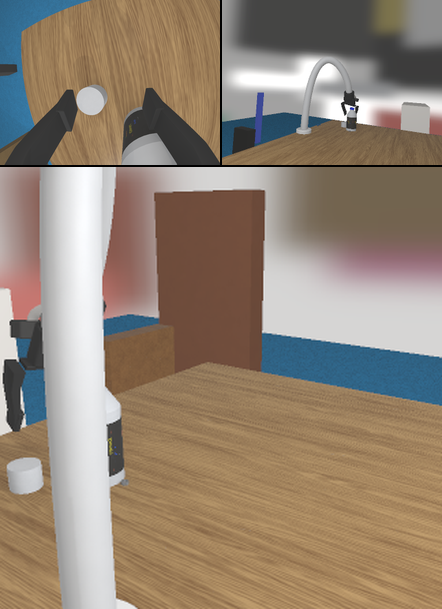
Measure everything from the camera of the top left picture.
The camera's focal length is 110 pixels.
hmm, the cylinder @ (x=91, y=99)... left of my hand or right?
left
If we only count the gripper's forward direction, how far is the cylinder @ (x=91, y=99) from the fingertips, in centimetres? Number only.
4.1
